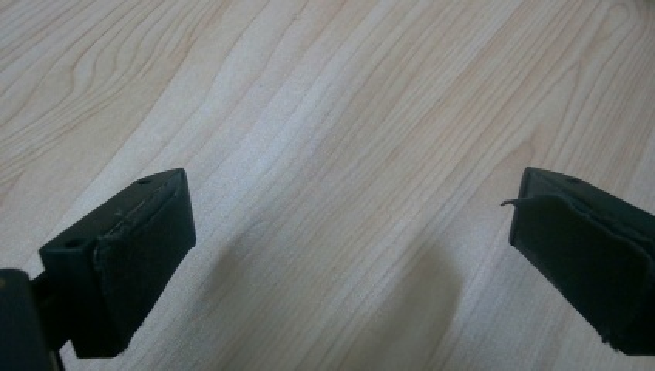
Input: I'm checking: the spot at pixel (x=441, y=184) further than 20 cm from the camera?
Output: No.
Input: is the spot at pixel (x=235, y=326) closer than 5.3 cm to the camera
Output: No.
Input: The spot at pixel (x=156, y=342) closer than the spot at pixel (x=518, y=112)?
Output: Yes.
Input: From where this photo was taken, how far away is the spot at pixel (x=31, y=272), in centimetres?
Output: Roughly 10 cm.
Input: Camera distance of the spot at pixel (x=377, y=251), in centimetres?
Output: Roughly 11 cm.
Input: please estimate depth for the spot at pixel (x=226, y=155)
[centimetres]
Output: Roughly 12 cm.
